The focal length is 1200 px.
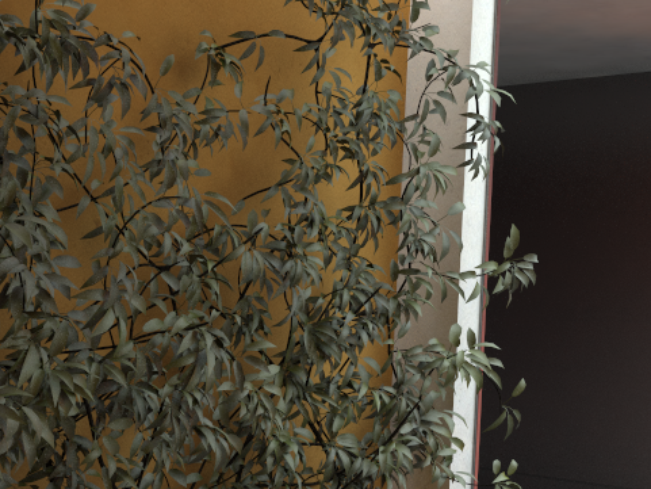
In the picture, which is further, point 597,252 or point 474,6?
point 597,252

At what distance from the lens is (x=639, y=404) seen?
6.70m

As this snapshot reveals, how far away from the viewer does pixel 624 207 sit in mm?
6876

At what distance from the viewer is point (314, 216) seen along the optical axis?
3.24 metres

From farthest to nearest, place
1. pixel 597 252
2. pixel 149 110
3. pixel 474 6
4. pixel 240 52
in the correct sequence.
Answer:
pixel 597 252
pixel 474 6
pixel 240 52
pixel 149 110

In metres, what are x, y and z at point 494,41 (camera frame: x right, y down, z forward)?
(0.54, -0.64, 3.82)

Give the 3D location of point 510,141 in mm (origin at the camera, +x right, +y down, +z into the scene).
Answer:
(1152, -637, 7451)

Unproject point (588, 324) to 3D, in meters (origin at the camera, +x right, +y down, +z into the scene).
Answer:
(1.55, 0.47, 6.98)

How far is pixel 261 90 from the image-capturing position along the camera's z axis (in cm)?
343

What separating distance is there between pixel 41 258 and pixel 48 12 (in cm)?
57

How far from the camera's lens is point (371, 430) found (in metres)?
3.77

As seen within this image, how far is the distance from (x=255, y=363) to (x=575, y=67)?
4639 mm

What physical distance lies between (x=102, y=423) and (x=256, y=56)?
4.07 feet

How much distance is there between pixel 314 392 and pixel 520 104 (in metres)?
4.50

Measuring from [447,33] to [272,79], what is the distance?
2.18 feet

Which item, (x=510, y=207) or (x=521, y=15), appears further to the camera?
(x=510, y=207)

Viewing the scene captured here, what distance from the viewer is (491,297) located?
7455 mm

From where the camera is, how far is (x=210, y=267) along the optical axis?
2687mm

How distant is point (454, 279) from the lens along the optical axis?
11.5 feet

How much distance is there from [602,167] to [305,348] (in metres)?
4.22

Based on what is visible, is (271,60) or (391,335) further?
(391,335)

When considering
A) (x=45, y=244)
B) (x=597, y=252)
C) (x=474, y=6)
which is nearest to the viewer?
(x=45, y=244)

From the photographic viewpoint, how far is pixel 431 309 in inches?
148
